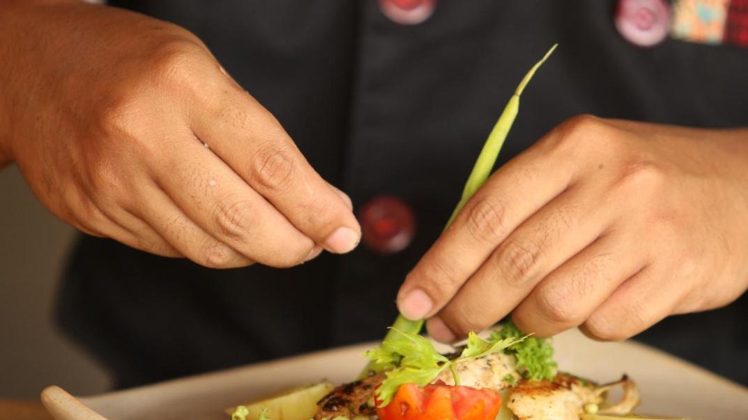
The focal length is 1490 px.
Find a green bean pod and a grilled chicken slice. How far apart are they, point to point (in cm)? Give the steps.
Green bean pod: pixel (472, 184), depth ~ 59.0 cm
Grilled chicken slice: pixel (468, 371), depth ~ 58.8 cm
Gap in the image plane ~ 7.4 cm
Depth gap = 59.0 - 58.8 = 0.2 cm
Straight-line distance = sqrt(gap in the image plane**2 + depth gap**2) = sqrt(7.4**2 + 0.2**2) = 7.4 cm
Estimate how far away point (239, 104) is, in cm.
53.5
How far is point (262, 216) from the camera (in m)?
0.542
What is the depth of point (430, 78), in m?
0.717
